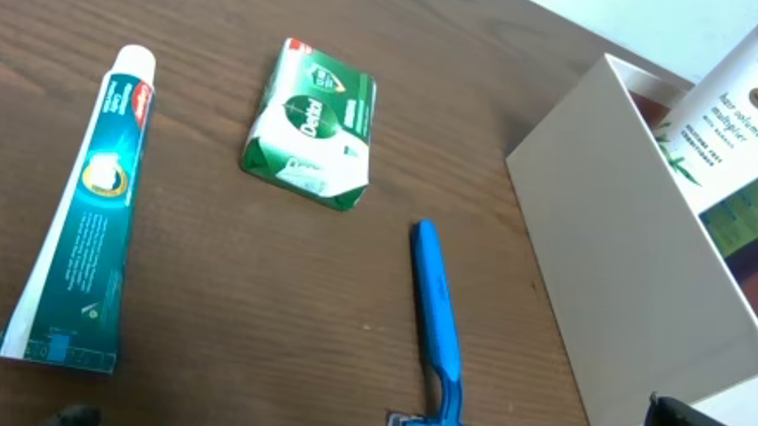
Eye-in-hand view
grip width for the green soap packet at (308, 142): 5.5 cm
